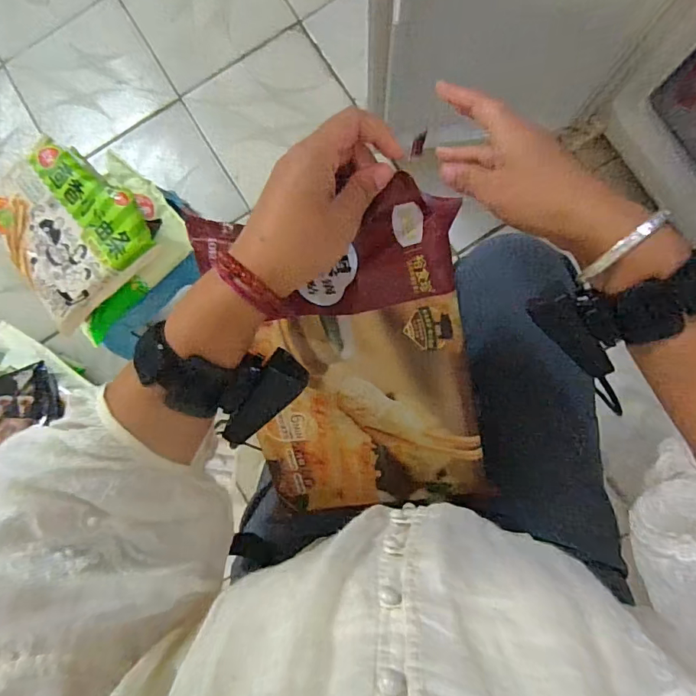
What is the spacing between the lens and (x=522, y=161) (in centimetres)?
30.6

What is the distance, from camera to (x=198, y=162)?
0.985 metres

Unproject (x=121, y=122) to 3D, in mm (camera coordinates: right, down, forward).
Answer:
(-498, -496, 992)

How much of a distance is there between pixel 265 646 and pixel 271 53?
110.0cm

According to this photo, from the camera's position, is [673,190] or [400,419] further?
[673,190]

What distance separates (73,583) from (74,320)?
0.447 metres

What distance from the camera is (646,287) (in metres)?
0.285

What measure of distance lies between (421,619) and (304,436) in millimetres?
197

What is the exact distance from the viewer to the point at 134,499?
27.4cm

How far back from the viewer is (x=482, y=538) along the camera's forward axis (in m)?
0.312

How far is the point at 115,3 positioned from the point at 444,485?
1.242m

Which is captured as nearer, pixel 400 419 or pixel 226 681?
pixel 226 681

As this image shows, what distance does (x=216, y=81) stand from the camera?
3.274 ft

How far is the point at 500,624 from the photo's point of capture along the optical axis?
23.8 centimetres

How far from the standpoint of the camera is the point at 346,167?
1.005 feet

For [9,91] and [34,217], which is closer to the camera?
[34,217]

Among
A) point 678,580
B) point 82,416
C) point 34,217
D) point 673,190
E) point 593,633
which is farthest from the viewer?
point 673,190

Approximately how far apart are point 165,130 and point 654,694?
3.730 feet

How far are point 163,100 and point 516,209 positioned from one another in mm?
979

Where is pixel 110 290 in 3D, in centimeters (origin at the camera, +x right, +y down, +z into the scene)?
(-31.3, -7.7, 59.9)

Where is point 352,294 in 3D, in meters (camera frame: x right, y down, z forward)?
(0.002, -0.040, 0.342)

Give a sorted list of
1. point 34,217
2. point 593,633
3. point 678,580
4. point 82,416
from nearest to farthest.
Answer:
point 593,633 → point 82,416 → point 678,580 → point 34,217

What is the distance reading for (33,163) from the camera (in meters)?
0.599
